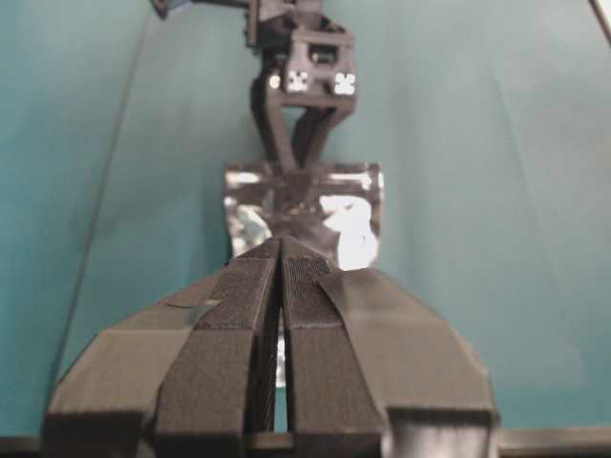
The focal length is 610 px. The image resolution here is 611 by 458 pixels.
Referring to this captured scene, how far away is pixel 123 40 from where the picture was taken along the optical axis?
1.867ft

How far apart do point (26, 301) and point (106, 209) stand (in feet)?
0.285

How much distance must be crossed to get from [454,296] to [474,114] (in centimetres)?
18.8

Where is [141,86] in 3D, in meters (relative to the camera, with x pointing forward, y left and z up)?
(0.532, 0.133, 0.122)

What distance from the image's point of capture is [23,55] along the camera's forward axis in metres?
0.553

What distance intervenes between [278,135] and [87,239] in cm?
16.9

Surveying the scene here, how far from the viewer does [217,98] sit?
524mm

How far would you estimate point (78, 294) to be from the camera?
0.406 metres

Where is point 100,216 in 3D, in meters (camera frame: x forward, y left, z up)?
(0.446, 0.142, 0.007)

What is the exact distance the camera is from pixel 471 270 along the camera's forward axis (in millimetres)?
435

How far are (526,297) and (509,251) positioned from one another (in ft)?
0.125

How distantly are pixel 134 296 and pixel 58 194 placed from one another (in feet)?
0.367

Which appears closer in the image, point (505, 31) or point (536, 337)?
point (536, 337)

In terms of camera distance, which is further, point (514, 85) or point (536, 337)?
point (514, 85)

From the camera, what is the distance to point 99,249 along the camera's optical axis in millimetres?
428

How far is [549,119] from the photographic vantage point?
1.749 feet

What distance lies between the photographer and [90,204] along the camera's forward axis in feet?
1.485

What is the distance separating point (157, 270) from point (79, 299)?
5.4 cm

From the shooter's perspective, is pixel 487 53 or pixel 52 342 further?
pixel 487 53

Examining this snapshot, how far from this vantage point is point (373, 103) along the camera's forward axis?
0.534m

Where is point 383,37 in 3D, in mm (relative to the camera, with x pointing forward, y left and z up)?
(590, -87, 183)
